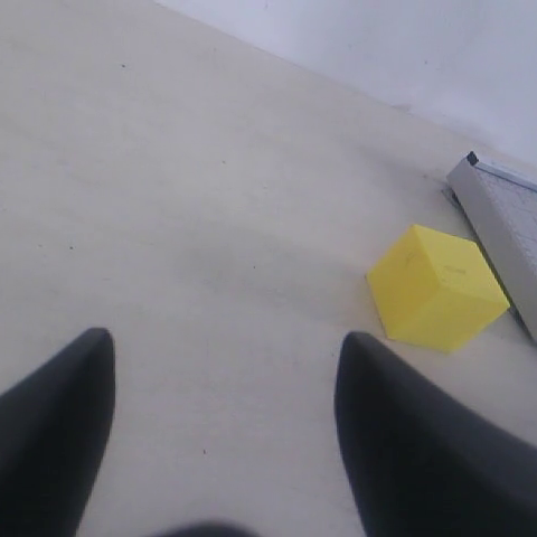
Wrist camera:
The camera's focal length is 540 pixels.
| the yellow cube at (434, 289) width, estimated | 9cm |
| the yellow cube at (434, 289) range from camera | 35cm |
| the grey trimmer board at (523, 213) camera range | 55cm |
